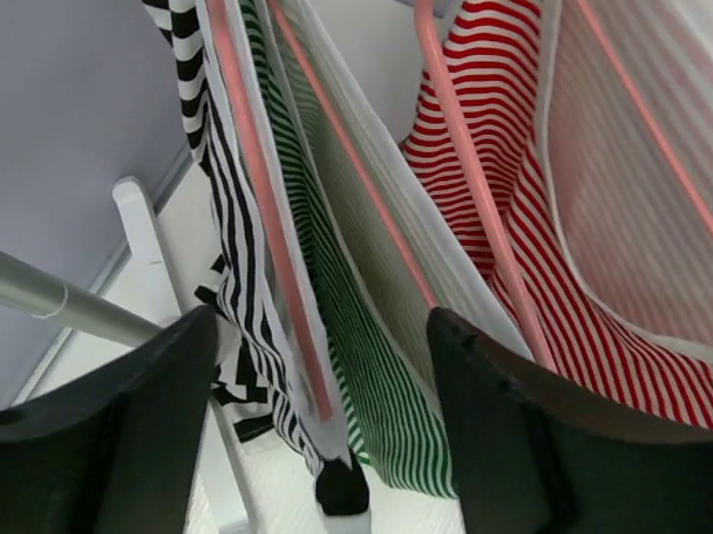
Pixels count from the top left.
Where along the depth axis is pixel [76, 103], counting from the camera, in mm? Somewhere near 436 mm.
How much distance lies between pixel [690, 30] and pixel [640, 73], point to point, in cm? About 2.6 cm apart.
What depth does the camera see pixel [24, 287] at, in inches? About 9.5 in from the camera.
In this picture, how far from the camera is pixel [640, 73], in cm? It's 23.8 cm away.
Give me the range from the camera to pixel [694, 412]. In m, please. Around 0.263 m.
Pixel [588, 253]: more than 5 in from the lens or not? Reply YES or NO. YES
